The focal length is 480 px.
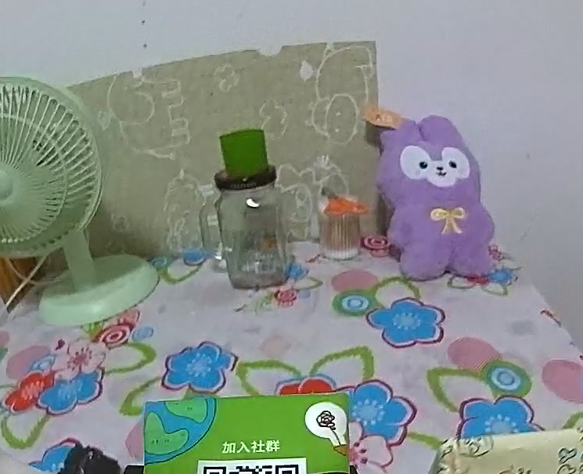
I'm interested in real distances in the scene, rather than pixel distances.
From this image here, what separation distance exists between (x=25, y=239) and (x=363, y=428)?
0.400 m

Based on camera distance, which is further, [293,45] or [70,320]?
[293,45]

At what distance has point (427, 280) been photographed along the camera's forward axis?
1.859ft

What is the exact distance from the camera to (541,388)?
37.4 centimetres

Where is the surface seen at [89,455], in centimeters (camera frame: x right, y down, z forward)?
(-14.1, 14.8, 28.9)

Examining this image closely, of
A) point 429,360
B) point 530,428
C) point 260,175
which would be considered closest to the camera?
point 530,428

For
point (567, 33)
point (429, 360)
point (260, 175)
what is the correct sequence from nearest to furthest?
1. point (429, 360)
2. point (260, 175)
3. point (567, 33)

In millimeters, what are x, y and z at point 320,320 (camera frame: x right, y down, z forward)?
(31, 87, 507)

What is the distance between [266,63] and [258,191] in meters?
0.199

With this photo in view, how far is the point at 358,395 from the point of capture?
39.0 cm

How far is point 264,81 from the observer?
0.630m

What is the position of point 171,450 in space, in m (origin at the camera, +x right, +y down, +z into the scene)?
(-0.026, 0.046, 0.096)

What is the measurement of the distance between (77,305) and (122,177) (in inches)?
8.31

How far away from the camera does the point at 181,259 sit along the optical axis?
692 mm

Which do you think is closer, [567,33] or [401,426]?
[401,426]

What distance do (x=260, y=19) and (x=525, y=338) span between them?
495mm

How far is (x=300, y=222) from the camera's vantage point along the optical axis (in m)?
0.705

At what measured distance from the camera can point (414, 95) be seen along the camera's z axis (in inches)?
25.03

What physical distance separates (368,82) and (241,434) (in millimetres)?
602

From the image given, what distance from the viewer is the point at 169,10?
0.587 metres

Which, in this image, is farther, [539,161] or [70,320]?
[539,161]

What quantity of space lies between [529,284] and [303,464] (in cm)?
53.4

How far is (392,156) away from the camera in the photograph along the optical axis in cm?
60.2
